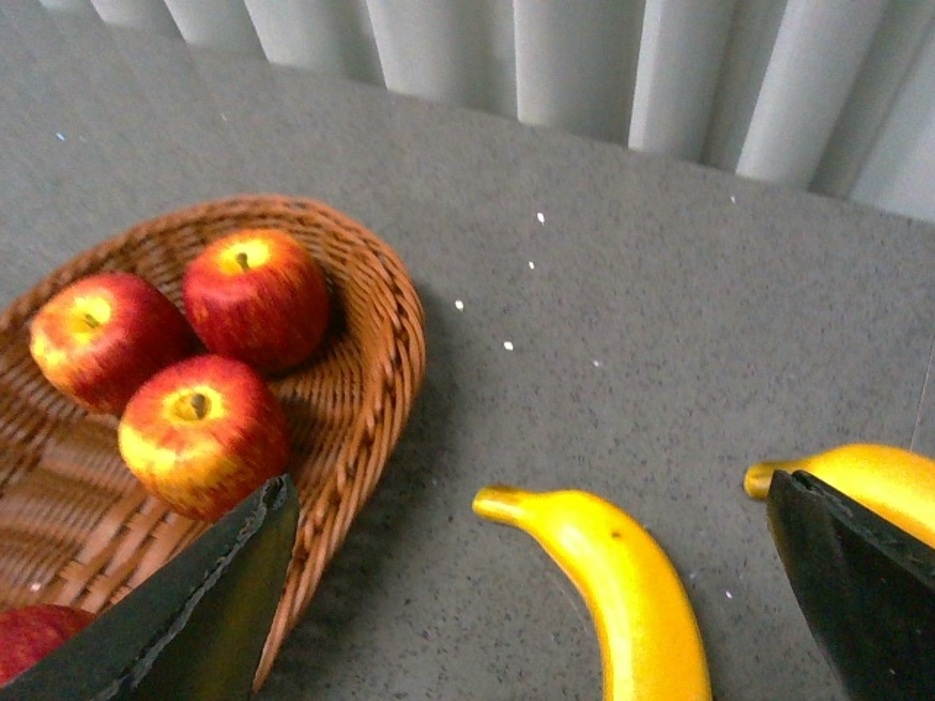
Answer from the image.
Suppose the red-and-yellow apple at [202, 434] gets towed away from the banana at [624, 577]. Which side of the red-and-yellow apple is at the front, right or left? left
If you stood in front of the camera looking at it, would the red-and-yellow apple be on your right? yes
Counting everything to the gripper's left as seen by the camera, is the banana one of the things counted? no
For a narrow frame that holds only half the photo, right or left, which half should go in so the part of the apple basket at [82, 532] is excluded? right
